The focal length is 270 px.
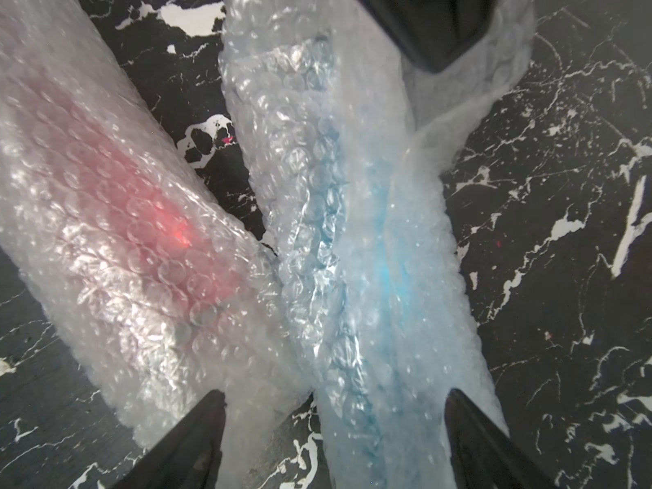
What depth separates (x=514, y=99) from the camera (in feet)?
0.654

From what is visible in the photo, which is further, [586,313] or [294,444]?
[586,313]

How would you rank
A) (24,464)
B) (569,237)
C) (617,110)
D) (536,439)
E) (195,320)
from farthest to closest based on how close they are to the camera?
(617,110), (569,237), (536,439), (24,464), (195,320)

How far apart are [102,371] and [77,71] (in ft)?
0.376

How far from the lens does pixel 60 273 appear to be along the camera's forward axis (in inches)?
4.00

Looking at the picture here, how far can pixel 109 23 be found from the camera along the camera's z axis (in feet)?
0.586

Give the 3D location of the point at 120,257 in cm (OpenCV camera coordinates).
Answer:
(-7.4, 0.5, 10.2)

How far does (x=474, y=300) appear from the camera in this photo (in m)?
0.174

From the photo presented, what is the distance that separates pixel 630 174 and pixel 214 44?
1.029 feet

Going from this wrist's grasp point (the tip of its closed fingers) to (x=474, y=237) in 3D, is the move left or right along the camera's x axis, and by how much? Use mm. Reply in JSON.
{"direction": "right", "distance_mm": 96}

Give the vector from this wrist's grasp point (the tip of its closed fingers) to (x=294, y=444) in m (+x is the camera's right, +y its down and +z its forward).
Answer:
(-0.021, 0.053, 0.058)

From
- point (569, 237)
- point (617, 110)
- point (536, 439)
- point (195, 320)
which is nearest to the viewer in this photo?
point (195, 320)

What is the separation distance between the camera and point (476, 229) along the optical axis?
181 mm

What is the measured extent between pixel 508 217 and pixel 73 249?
0.233 meters

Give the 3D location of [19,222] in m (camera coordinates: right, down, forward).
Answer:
(-0.110, -0.007, 0.103)

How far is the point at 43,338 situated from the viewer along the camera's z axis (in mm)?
150

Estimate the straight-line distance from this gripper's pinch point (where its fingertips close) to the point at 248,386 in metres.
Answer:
0.034

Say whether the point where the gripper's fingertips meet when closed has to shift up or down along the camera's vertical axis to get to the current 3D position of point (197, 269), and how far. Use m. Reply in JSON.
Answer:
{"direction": "up", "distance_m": 0.043}

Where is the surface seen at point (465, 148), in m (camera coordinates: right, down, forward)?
(0.099, -0.063, 0.190)

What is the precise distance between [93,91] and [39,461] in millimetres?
170

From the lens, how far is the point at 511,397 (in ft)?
0.546

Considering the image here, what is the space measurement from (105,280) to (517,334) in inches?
8.66

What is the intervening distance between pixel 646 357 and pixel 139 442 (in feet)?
0.978

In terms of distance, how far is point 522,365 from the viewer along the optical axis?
170 mm

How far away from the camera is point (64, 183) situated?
0.341ft

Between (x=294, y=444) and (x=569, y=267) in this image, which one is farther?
(x=569, y=267)

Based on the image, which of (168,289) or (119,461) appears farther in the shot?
(119,461)
